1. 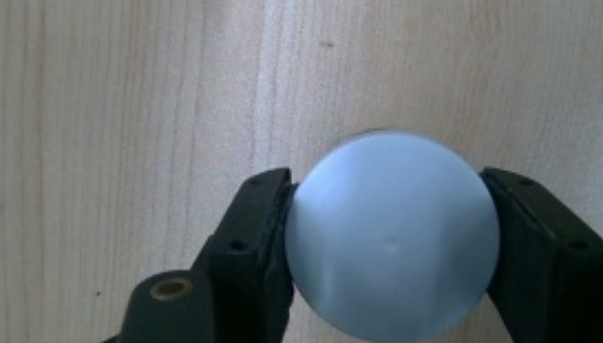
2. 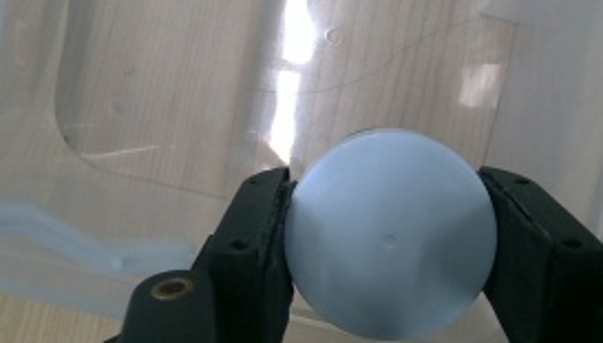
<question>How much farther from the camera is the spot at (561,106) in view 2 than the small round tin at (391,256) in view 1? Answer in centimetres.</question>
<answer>9.4 cm.</answer>
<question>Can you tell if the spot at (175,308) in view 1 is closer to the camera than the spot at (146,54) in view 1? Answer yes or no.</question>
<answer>Yes.</answer>
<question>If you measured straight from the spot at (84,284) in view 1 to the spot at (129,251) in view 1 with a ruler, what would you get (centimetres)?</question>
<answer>Around 1.9 cm.</answer>
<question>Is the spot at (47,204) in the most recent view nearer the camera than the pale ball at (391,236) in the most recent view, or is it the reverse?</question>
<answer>The pale ball at (391,236) in the most recent view.</answer>
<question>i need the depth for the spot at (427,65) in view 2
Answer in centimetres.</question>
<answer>Around 18.2 cm.</answer>
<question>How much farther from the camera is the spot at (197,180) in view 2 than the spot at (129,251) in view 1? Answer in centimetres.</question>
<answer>4.5 cm.</answer>
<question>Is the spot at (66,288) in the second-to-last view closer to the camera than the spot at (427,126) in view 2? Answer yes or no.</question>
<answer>Yes.</answer>
